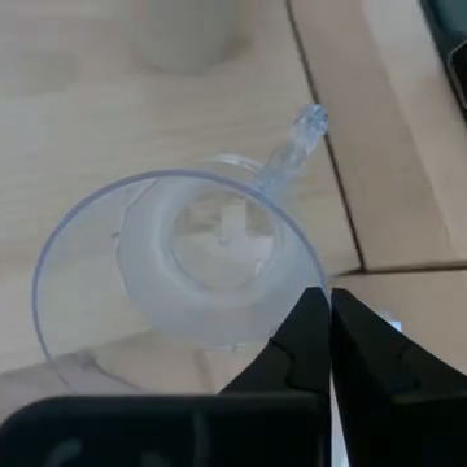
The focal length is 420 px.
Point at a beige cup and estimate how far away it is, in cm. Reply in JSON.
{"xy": [184, 30], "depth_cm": 21.9}
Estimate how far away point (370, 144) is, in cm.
28.3
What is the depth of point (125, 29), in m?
0.213
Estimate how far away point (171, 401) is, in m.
0.035
